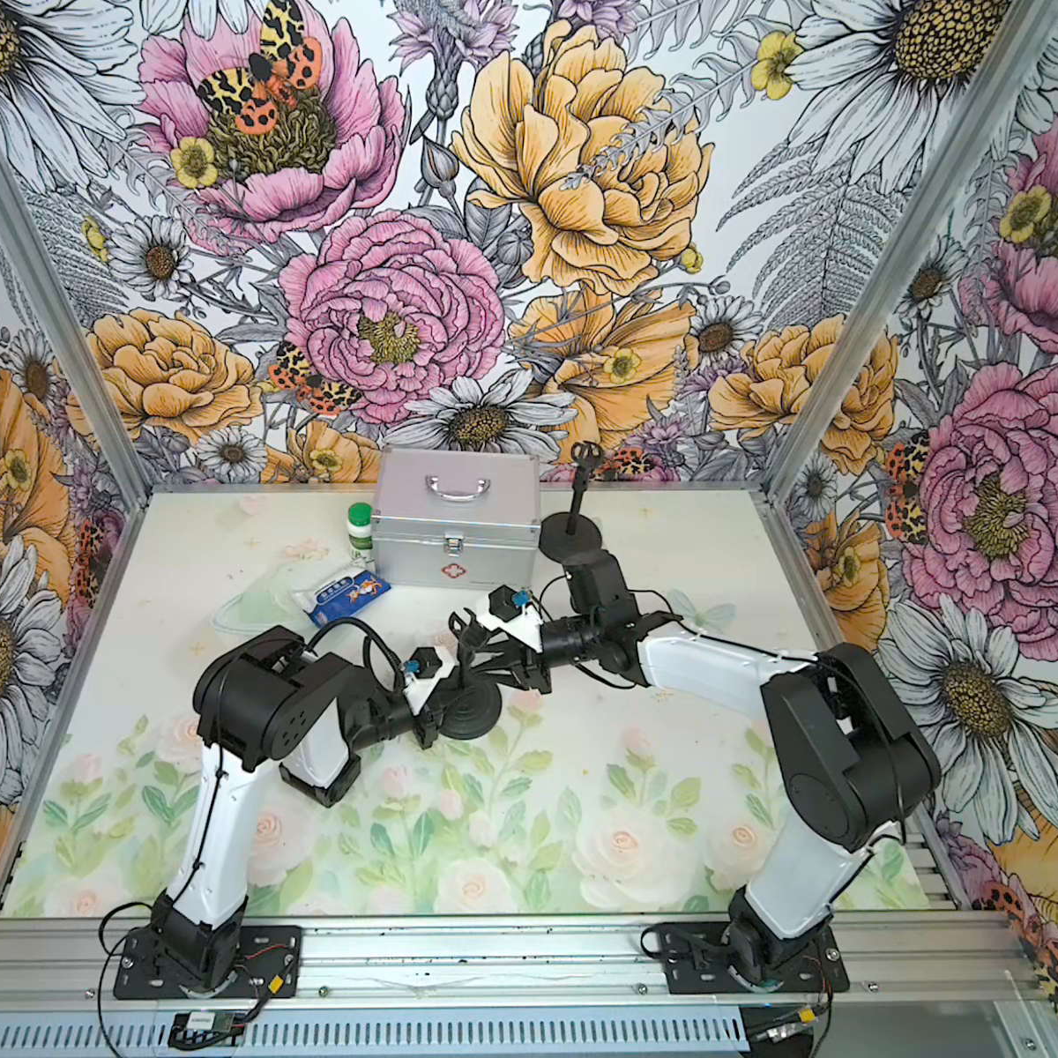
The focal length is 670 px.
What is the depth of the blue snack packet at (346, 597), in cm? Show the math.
True size ≈ 12.1 cm
Opposite edges: (312, 617), (379, 577)
Size in the image = √((379 − 312)² + (617 − 577)²) = 78 px
Depth = focal length × true size / size in the image = 670 × 12.1 / 78 = 103.9 cm
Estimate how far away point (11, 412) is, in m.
0.901
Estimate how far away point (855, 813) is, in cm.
47.6
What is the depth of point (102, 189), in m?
0.871
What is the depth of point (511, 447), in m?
1.213
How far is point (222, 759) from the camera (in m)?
0.593
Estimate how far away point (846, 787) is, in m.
0.482
